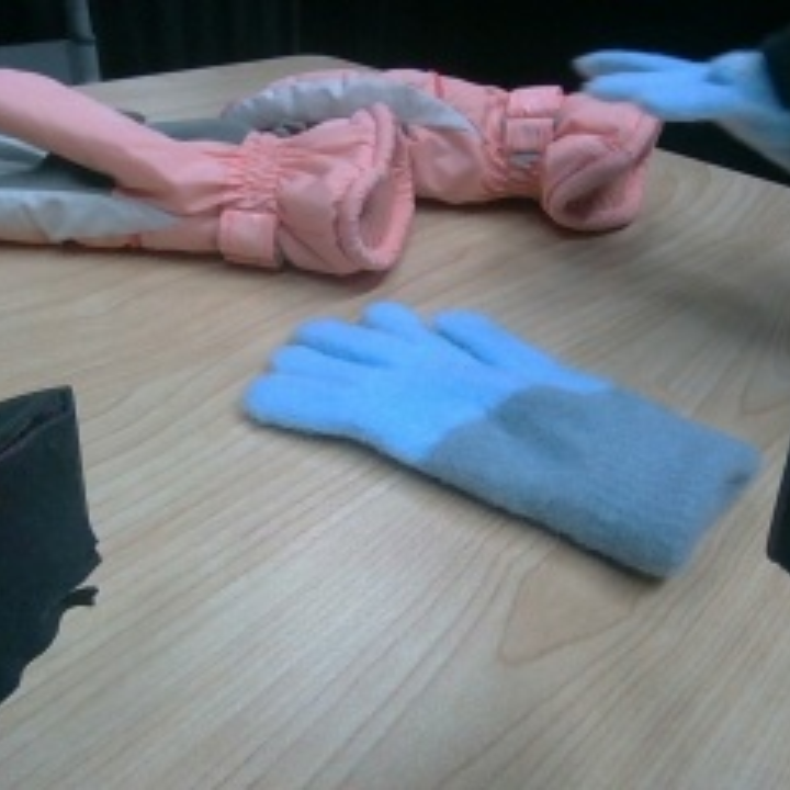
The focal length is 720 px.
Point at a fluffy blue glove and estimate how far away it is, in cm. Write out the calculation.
Pixel: (436, 390)
Edges: (293, 338), (725, 508)
Apparent size = √((725 - 293)² + (508 - 338)²) = 464 px
True size ≈ 13.3 cm
Distance = focal length · true size / apparent size = 720 · 13.3 / 464 = 20.6 cm
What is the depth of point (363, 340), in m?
0.224
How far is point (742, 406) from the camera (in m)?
0.224
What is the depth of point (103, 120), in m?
0.262
